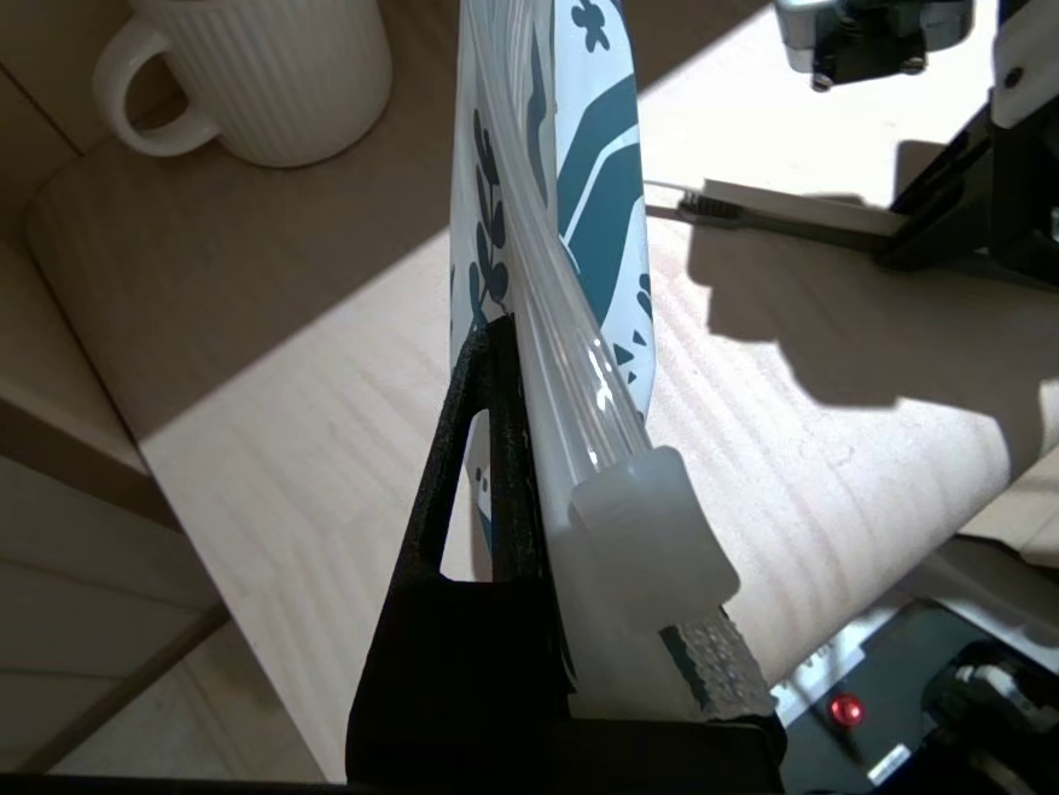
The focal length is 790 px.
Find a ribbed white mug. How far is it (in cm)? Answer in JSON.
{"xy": [261, 47], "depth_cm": 28.9}
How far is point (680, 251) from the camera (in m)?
0.315
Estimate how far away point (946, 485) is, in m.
0.271
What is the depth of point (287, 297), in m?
0.332
